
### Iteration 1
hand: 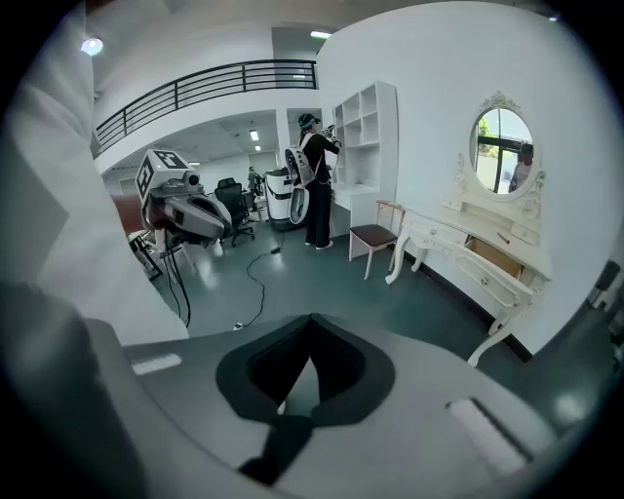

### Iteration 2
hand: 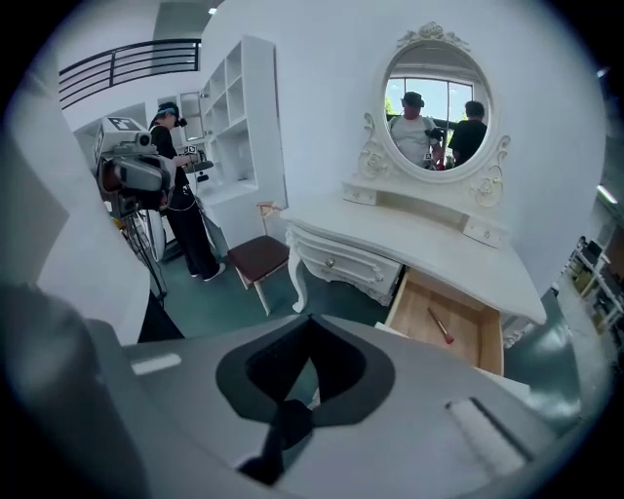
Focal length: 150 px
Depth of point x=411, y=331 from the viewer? about 29.2 centimetres
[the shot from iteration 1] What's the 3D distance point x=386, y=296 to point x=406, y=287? about 23.2 centimetres
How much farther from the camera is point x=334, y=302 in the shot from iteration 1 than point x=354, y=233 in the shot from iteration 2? 75.3 centimetres
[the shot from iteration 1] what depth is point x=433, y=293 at about 107.8 centimetres
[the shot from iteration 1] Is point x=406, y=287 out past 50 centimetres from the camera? yes
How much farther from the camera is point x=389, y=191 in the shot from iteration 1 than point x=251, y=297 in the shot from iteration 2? 32.4 centimetres
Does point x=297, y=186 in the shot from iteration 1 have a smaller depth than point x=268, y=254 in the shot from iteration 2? no
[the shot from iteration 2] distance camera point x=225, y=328 about 88.3 centimetres
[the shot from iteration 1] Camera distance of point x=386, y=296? about 115.8 centimetres
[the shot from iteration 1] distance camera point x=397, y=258 about 113.1 centimetres
